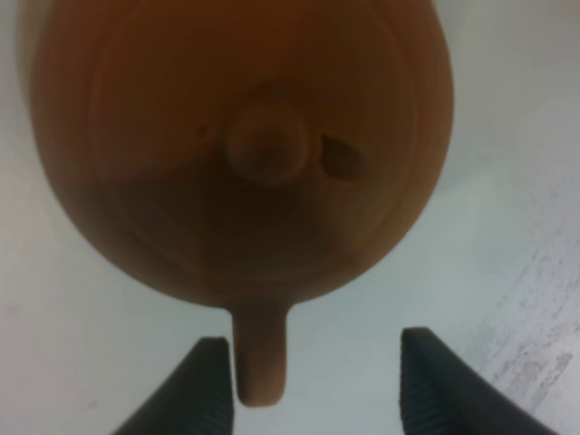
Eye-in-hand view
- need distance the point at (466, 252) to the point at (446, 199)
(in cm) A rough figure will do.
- 2 centimeters
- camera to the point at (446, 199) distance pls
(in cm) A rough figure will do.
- 18 centimeters
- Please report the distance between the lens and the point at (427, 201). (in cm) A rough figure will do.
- 17 centimeters
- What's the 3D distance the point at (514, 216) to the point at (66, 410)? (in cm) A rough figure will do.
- 17 centimeters
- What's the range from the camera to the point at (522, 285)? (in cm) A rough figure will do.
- 20 centimeters
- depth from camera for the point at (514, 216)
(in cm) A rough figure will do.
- 19 centimeters
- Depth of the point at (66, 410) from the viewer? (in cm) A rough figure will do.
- 19 centimeters
